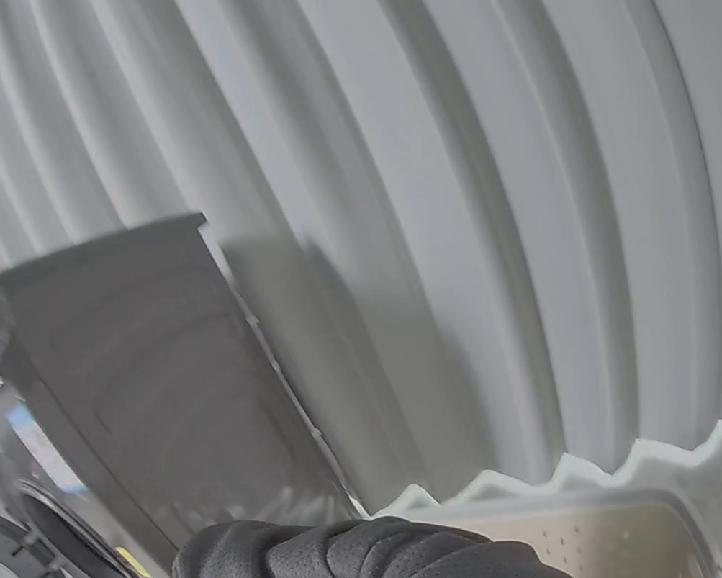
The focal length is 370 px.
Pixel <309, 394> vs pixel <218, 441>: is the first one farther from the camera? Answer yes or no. yes
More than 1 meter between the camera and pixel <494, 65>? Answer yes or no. no
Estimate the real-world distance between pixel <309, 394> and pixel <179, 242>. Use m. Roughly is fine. That's roughly 0.43 meters.
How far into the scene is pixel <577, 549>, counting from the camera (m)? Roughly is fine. I'd say 0.35 meters.
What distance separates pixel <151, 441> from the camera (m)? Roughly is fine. Looks like 0.39 meters.
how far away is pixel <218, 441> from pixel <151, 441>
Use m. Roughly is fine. That's roughly 0.11 meters.
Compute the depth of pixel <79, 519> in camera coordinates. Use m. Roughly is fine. Looks like 0.36 meters.
